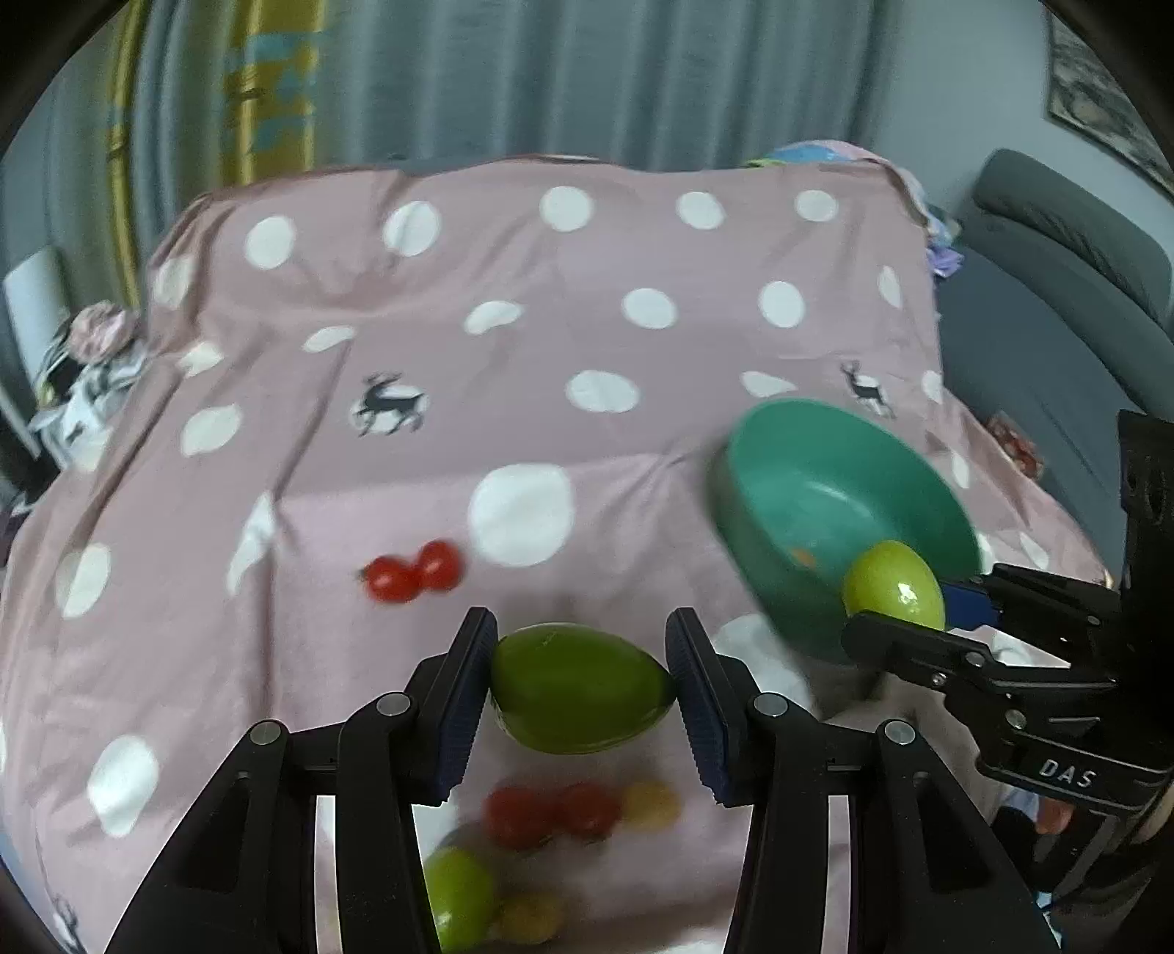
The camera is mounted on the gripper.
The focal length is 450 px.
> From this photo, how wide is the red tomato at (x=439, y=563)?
2.8 cm
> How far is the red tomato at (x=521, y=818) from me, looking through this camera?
15.4 cm
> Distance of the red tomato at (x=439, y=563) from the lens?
24.6 cm
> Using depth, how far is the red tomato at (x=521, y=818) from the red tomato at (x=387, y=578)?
14.6 cm
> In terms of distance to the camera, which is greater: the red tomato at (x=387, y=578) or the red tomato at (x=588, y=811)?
The red tomato at (x=387, y=578)
